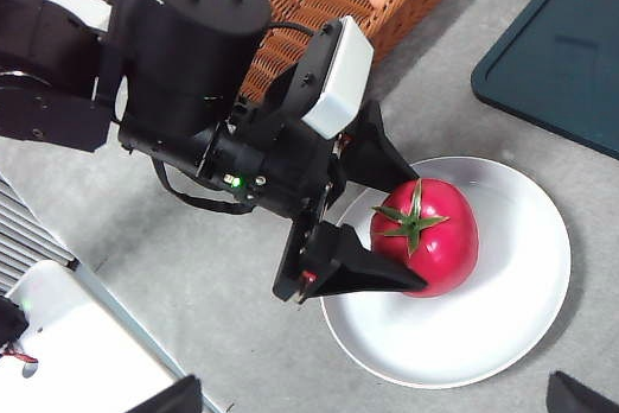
> Suppose the picture is rotated 270 degrees clockwise. Is the white round plate at pixel <519, 287> then in the bottom or top half?
Top
> Would the part of the white round plate at pixel <519, 287> be in the half of this photo touching the neighbouring image if the neighbour went on the left?
No
> Would an arrow drawn from the gripper pointing away from the glossy red tomato at pixel <444, 246> aim to the right or left?
Left
